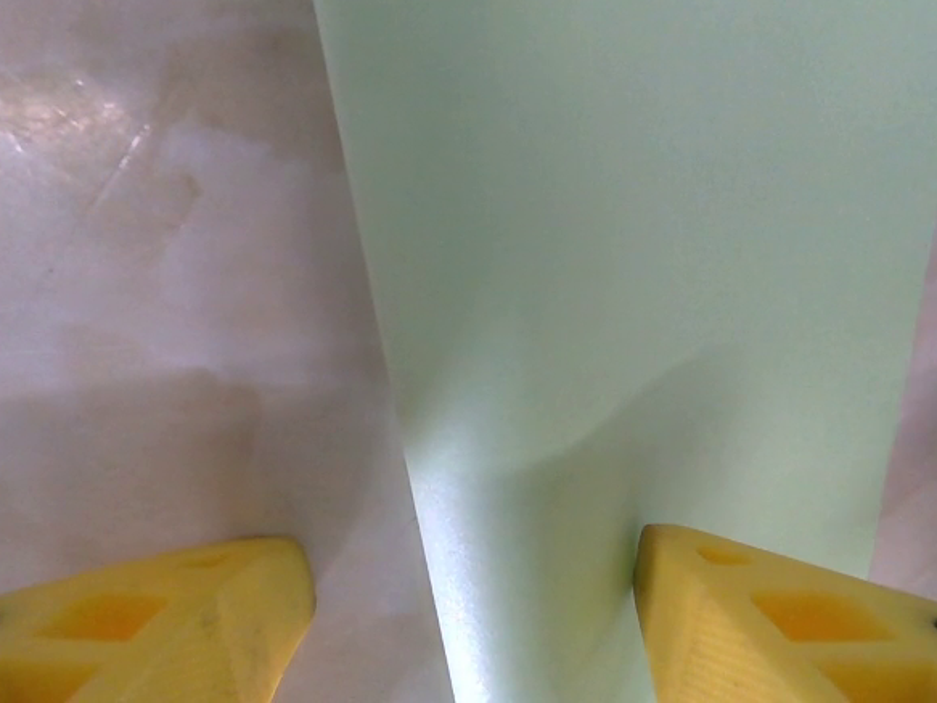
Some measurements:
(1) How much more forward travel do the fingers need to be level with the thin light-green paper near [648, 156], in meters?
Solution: 0.011 meters
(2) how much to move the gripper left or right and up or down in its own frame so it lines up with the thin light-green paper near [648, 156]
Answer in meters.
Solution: 0.023 meters right; 0.056 meters up
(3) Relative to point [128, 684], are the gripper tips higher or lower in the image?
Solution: higher
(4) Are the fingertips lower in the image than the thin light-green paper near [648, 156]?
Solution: yes
